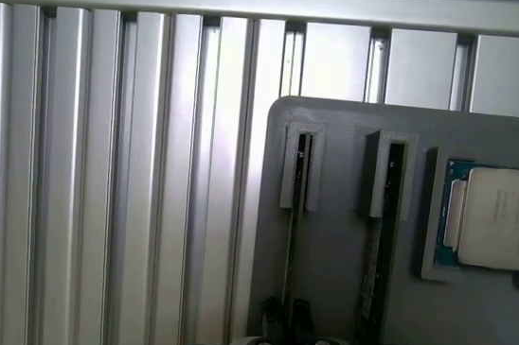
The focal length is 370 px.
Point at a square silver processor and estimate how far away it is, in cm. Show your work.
Location: (508, 218)
Edges: (500, 268), (515, 169)
Apparent size = √((515 - 500)² + (268 - 169)²) = 100 px
True size ≈ 4.2 cm
Depth = focal length × true size / apparent size = 370 × 4.2 / 100 = 15.5 cm
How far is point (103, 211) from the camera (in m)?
0.186
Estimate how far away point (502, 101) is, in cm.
17.0
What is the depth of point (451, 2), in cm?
17.0
